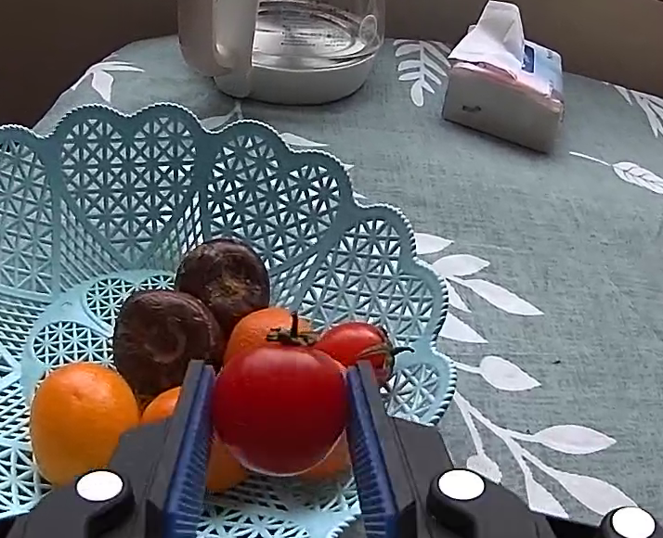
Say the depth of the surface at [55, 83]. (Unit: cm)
63.7 centimetres

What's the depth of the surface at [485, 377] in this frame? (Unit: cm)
24.7 centimetres

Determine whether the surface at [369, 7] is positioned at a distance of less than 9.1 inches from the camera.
No

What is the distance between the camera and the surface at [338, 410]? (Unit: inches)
4.4 inches

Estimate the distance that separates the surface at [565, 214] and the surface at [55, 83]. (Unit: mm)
611 millimetres

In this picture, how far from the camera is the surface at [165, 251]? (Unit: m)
0.262 metres

